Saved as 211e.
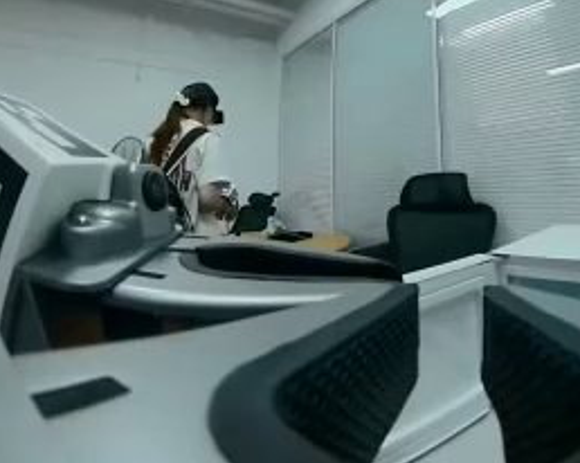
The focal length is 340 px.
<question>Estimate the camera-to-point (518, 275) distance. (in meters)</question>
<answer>~0.4 m</answer>
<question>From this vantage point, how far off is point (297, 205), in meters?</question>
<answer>~3.0 m</answer>
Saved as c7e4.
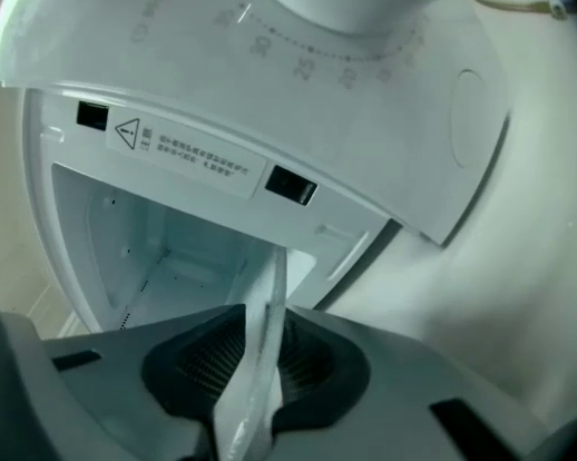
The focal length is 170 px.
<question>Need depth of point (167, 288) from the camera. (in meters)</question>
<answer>~0.3 m</answer>
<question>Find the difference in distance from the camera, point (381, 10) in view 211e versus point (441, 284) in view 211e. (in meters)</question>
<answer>~1.3 m</answer>
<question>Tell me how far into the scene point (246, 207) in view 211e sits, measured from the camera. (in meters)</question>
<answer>~3.2 m</answer>
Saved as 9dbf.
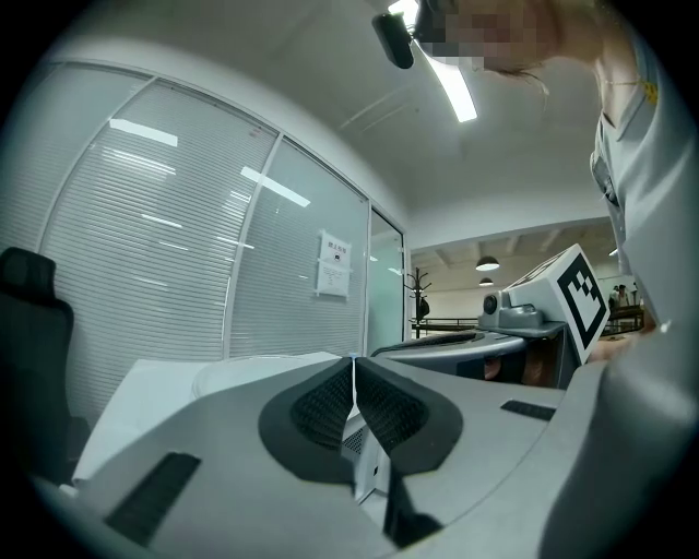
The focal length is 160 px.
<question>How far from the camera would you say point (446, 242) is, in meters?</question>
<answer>~2.0 m</answer>
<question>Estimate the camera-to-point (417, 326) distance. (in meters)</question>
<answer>~1.9 m</answer>
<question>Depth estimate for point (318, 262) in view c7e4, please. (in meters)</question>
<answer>~0.1 m</answer>
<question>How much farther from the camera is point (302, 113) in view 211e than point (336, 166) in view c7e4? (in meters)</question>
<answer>2.7 m</answer>
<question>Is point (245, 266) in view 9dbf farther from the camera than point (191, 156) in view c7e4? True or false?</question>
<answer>true</answer>
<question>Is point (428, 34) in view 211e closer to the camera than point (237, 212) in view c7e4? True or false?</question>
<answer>false</answer>
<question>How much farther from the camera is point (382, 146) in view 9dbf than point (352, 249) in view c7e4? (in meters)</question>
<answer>1.8 m</answer>
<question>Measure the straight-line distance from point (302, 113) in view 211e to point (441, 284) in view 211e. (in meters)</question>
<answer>~2.6 m</answer>
